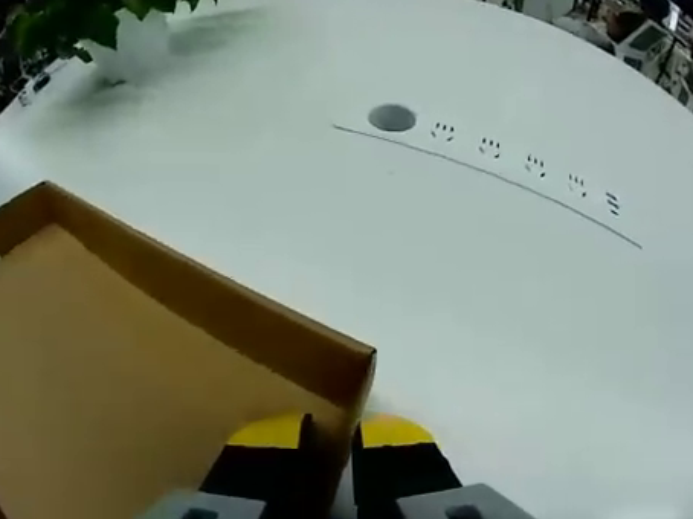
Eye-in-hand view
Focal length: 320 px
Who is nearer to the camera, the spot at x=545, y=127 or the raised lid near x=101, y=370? the raised lid near x=101, y=370
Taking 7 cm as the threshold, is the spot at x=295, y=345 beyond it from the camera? yes
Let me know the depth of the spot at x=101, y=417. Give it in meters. around 0.125 m
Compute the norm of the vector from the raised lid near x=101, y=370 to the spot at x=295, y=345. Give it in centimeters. around 12.6 cm
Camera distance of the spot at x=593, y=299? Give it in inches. around 6.7 in
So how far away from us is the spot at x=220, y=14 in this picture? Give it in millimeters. around 497 mm
